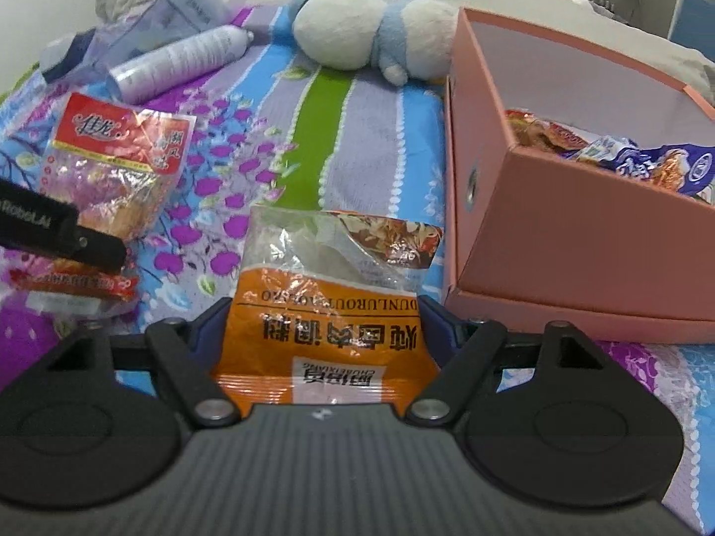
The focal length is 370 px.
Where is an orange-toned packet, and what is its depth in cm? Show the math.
Location: (324, 319)
Opposite edges: (231, 308), (420, 323)
Span in pixels = √((420 - 231)² + (323 - 308)²) = 190 px
Physical span ≈ 6.6 cm
Distance from the camera = focal length × physical span / span in pixels = 370 × 6.6 / 190 = 12.9 cm
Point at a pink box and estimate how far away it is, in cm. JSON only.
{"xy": [550, 238], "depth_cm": 14.3}
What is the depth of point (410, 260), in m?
0.138
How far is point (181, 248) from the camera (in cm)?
23.0
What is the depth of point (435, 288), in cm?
21.9
